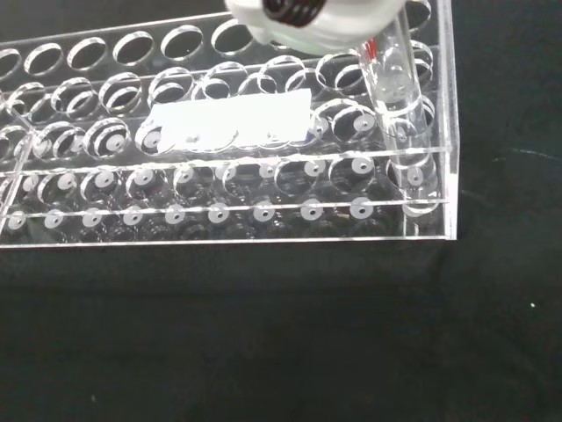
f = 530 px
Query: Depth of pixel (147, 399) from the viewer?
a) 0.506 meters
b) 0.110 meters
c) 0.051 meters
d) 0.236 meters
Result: d)
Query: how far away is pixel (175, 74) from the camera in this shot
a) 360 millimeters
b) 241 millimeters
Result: b)
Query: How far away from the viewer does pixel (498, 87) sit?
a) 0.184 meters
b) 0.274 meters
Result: b)
